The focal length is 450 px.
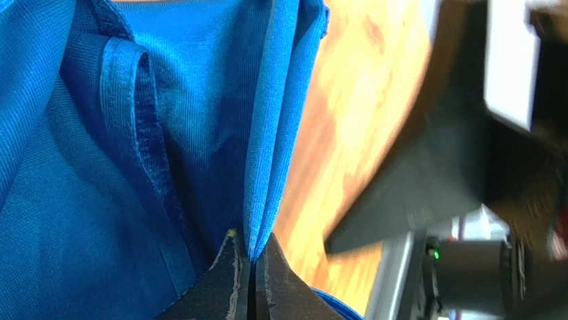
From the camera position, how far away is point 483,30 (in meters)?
0.172

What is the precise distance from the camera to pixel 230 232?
0.135 m

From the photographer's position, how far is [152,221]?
13.7 centimetres

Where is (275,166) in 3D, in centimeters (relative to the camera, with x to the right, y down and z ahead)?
(-0.3, 0.2, 13.9)

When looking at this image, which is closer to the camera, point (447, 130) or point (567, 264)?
point (567, 264)

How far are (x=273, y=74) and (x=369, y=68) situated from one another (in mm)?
235

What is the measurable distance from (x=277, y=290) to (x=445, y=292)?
32.4 centimetres

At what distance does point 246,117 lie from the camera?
14.6cm

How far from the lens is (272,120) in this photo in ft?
0.423

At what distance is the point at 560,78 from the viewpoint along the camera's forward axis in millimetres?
168

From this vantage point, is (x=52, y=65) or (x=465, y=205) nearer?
(x=52, y=65)

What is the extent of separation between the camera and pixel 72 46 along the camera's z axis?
121 mm

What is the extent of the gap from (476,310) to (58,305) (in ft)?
1.135

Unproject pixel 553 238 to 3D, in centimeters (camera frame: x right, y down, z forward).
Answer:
(10.2, 3.0, 17.2)

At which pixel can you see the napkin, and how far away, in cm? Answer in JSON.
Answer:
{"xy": [17, 162], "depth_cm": 10.5}

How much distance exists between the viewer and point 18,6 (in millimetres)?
107

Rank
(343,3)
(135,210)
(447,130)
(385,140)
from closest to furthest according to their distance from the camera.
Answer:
1. (135,210)
2. (447,130)
3. (343,3)
4. (385,140)

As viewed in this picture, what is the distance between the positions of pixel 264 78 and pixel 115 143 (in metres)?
0.046
